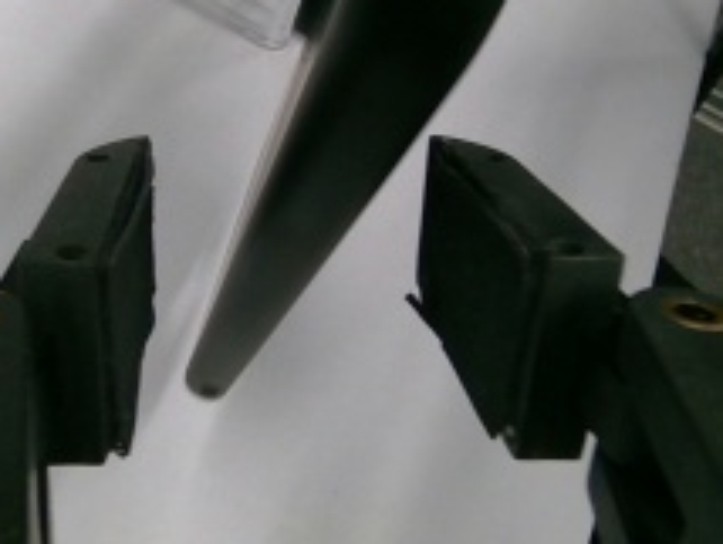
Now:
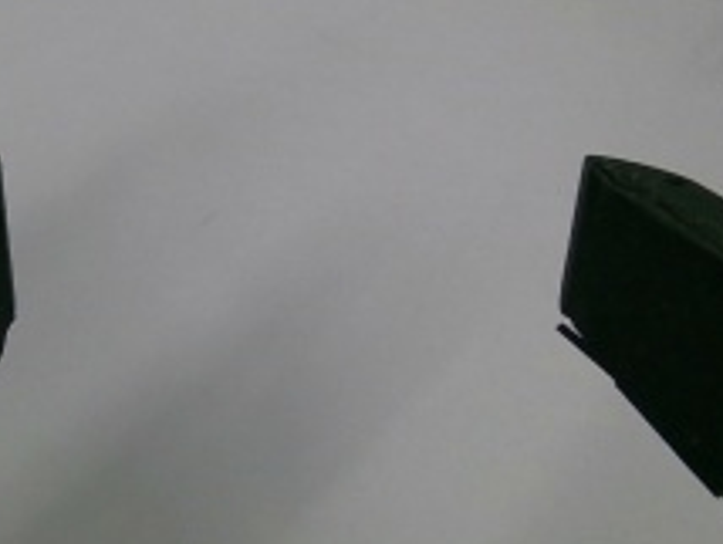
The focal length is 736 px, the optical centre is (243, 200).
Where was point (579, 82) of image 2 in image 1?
[193, 219]
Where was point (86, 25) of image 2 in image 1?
out of view
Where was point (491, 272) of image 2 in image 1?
[122, 481]
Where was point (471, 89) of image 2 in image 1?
hidden
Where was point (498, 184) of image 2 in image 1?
hidden
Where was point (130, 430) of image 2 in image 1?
out of view
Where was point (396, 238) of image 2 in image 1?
hidden
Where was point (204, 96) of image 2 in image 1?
out of view
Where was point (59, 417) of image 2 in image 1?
out of view
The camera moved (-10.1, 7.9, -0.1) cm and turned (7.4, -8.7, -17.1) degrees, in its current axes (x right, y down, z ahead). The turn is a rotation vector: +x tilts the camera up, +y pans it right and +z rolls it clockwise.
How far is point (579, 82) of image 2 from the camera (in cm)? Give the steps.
In image 1: (193, 219)
Lens distortion: small
Corrected for the turn = (193, 219) rotated by (-7.4, 8.7, 17.1) degrees = (286, 315)
Disparity in x = 286 - 579 = -293 px
Pixels from centre = 286 - 243 = 43 px
Depth = (focal length * move right - pixels from centre * move ahead) / disparity = (736 * (-10.1) - 43 * (-0.1)) / (-293) = (-7433.6 - (-4.3)) / (-293) = -7429.3 / (-293) = 25.4 cm
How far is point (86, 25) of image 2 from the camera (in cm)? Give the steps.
In image 1: out of view, so can't triangulate
Estimated depth ~ 22.2 cm
